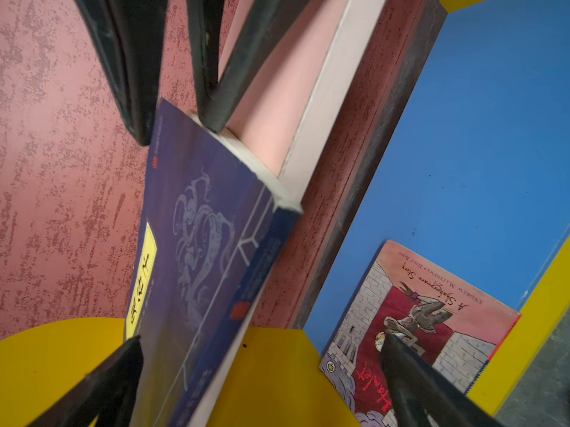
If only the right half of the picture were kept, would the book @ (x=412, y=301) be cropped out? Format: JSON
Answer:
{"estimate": "no"}
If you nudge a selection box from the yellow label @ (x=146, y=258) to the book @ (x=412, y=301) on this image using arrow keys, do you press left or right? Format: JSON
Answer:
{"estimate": "right"}
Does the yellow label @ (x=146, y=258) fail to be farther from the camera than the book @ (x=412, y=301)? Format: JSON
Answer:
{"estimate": "yes"}
